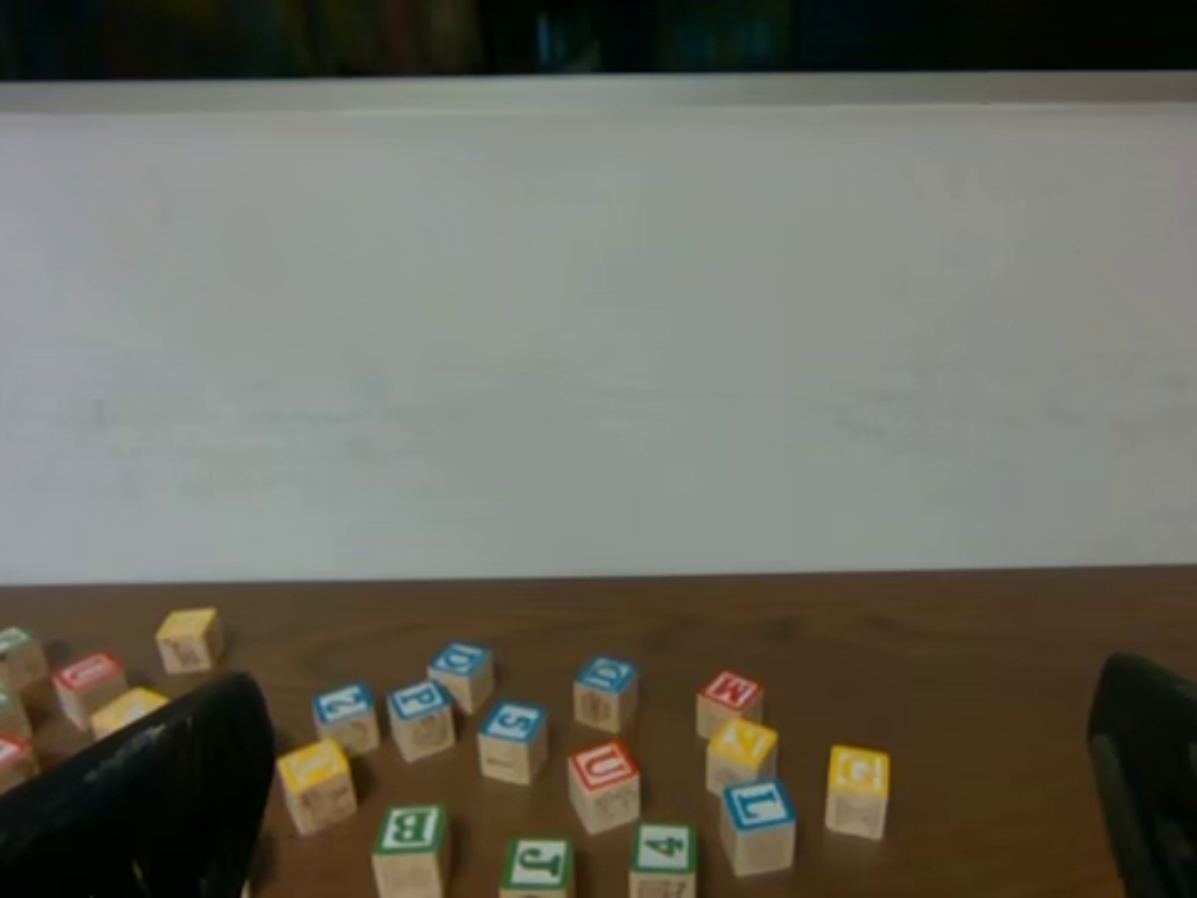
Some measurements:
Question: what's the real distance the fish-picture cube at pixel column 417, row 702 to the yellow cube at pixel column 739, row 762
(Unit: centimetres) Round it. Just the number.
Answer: 19

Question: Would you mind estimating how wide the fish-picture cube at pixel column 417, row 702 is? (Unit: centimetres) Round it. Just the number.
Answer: 3

